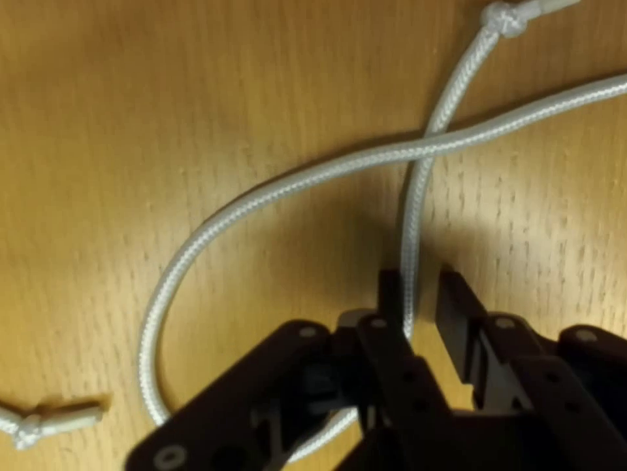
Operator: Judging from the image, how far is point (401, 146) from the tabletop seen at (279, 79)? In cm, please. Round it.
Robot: roughly 4 cm
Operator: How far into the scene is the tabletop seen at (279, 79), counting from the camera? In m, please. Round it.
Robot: 0.15 m from the camera.
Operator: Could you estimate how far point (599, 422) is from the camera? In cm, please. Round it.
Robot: Roughly 8 cm from the viewpoint.
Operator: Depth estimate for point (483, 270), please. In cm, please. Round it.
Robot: I'd say 17 cm.
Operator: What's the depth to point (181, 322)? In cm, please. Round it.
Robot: About 17 cm from the camera.
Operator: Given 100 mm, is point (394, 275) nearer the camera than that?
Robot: No.
